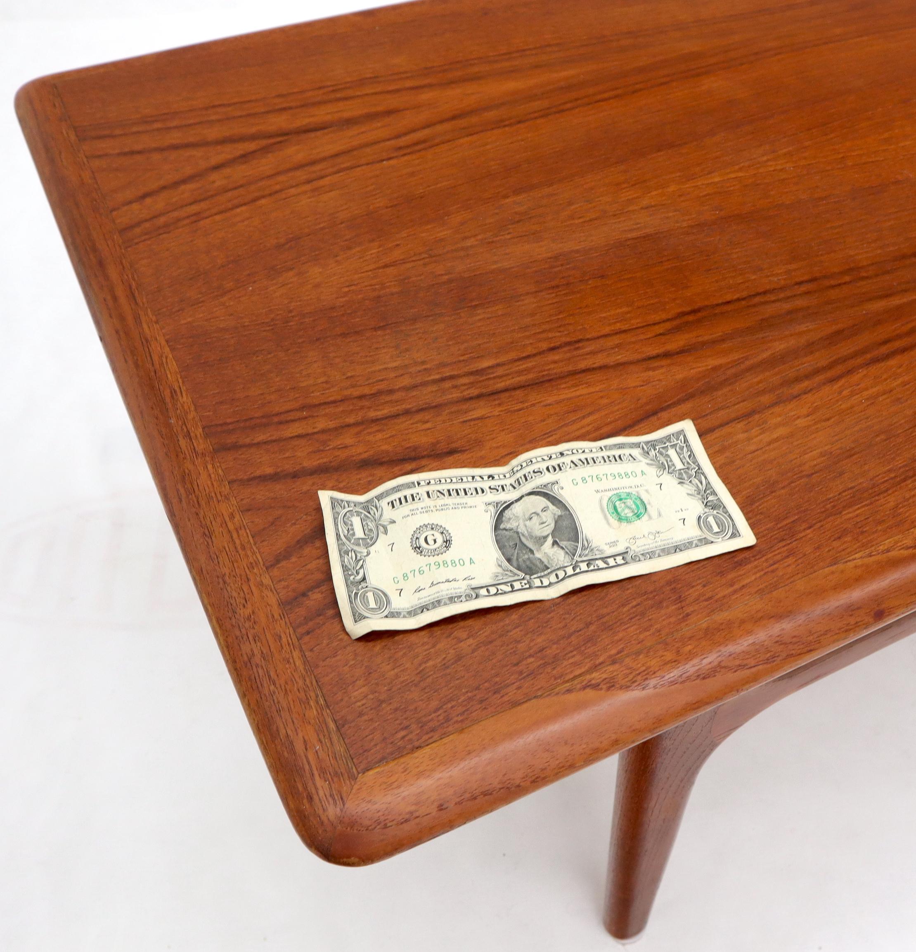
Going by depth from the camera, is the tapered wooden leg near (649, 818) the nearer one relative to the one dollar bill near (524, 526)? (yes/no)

no

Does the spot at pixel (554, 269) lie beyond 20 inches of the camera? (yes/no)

yes

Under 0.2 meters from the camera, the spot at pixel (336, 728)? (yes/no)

no

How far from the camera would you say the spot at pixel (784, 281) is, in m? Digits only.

0.67

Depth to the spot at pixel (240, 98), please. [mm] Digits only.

764

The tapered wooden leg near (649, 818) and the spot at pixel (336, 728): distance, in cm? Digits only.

23

